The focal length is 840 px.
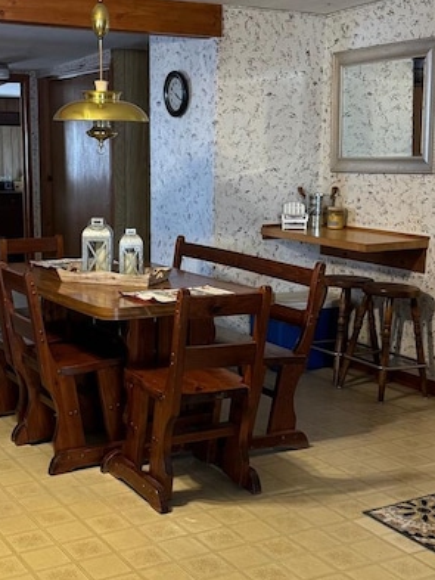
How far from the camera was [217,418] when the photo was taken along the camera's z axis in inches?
154

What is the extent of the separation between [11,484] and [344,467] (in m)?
1.47

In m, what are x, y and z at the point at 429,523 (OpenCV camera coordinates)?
(0.80, 0.88, 3.23)

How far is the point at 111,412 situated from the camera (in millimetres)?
3687

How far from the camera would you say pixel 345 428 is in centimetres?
432

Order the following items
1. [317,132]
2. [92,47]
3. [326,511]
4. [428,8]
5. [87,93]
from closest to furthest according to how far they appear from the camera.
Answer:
1. [326,511]
2. [87,93]
3. [428,8]
4. [317,132]
5. [92,47]

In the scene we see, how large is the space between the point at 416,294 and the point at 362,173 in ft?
3.57

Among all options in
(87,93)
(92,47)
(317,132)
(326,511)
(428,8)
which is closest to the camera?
(326,511)

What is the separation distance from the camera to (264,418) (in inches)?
172

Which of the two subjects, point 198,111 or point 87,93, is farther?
point 198,111

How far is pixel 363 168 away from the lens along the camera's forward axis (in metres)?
5.47

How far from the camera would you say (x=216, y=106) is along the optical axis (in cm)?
551

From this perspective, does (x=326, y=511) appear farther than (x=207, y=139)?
No

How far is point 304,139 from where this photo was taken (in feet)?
19.1

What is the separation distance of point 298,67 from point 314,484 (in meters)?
3.17

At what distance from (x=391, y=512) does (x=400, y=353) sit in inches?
80.4

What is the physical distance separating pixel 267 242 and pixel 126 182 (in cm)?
234

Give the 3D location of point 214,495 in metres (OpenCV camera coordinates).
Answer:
(-0.01, 0.84, 3.44)

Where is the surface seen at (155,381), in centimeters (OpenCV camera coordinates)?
(-25, 37, 335)

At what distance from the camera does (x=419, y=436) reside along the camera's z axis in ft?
13.9

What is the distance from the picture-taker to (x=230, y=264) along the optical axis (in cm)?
441

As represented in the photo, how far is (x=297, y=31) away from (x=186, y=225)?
1.51 metres

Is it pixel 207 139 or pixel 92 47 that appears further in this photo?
pixel 92 47
